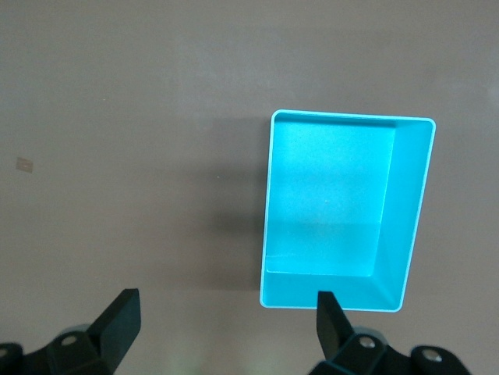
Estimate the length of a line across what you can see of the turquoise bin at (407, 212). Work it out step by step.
Physical size ≈ 25.4 cm
Edges: (266, 207), (419, 217)
Size in the image = √((419 − 266)² + (217 − 207)²) = 153 px
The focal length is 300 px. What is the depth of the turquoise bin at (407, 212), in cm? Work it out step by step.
Depth = focal length × physical size ÷ size in the image = 300 × 25.4 ÷ 153 = 49.8 cm
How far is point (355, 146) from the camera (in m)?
0.54
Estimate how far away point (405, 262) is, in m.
0.49
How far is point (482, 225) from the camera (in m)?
0.58
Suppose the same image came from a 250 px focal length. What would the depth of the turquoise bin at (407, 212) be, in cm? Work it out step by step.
Depth = focal length × physical size ÷ size in the image = 250 × 25.4 ÷ 153 = 41.5 cm
